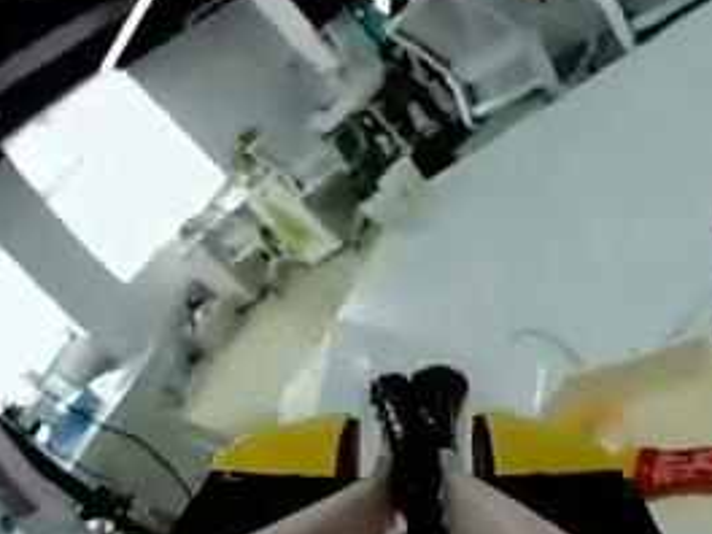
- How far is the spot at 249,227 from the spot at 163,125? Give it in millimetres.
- Approx. 1770 millimetres
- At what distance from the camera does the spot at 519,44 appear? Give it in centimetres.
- Approx. 180.1 centimetres
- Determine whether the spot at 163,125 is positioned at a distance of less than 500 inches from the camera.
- Yes
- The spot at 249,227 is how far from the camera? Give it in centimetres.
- Approx. 443.9 centimetres
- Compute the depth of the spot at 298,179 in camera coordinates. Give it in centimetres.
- Approx. 380.4 centimetres
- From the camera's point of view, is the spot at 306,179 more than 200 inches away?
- No
